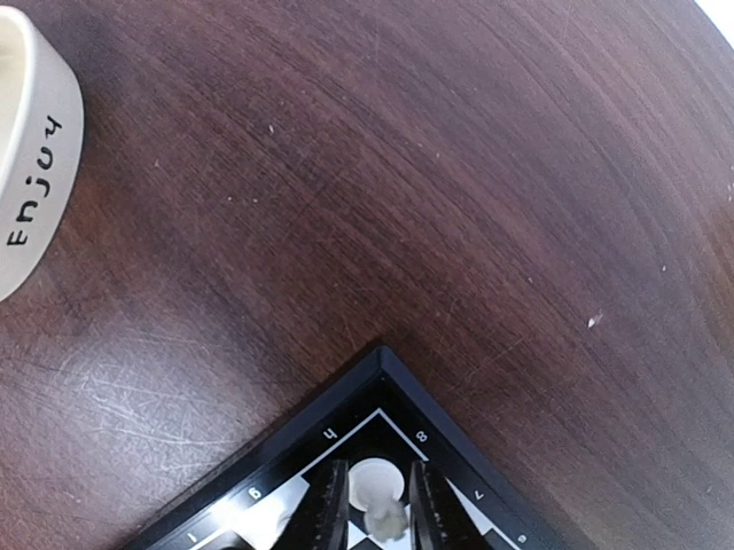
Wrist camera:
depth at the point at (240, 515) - 10.2 centimeters
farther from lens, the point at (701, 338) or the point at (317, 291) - the point at (701, 338)
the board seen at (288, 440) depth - 10.7 centimeters
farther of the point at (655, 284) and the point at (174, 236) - the point at (655, 284)
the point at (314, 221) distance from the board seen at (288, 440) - 7.1 centimeters
